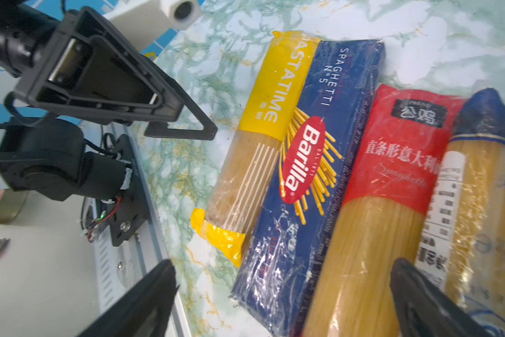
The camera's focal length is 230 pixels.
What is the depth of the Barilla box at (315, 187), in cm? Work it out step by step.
Actual size ≈ 6.6 cm
Edge pixels: (273, 174), (343, 196)
Apparent size = √((343 - 273)² + (196 - 174)²) = 73 px
Depth = focal length · actual size / apparent size = 230 · 6.6 / 73 = 20.8 cm
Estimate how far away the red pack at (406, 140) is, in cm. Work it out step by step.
Actual size ≈ 9.3 cm
Edge pixels: (389, 198), (422, 90)
Apparent size = √((422 - 389)² + (198 - 90)²) = 113 px
Depth = focal length · actual size / apparent size = 230 · 9.3 / 113 = 18.9 cm
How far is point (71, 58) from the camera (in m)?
0.143
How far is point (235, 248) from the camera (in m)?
0.224
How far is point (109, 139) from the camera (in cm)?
47.2
